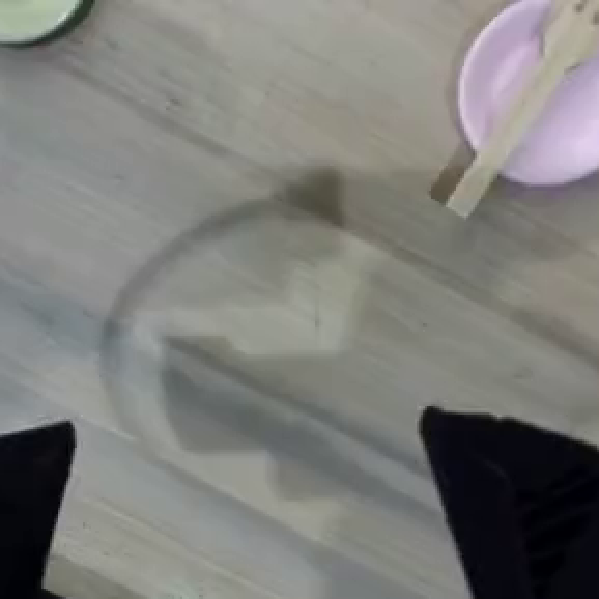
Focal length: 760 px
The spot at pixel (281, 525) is zero millimetres above the tabletop.
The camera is three hundred sixty-three millimetres above the tabletop.
